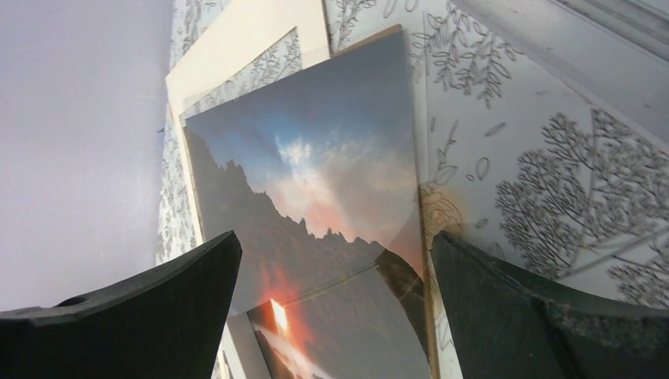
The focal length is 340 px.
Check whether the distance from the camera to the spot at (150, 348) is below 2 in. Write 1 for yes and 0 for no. 0
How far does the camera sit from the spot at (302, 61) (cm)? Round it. ~20 cm.
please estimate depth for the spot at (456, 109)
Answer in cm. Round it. ~13 cm.
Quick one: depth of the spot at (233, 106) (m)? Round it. ~0.28 m.
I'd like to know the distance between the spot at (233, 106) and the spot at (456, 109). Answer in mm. ~196 mm.
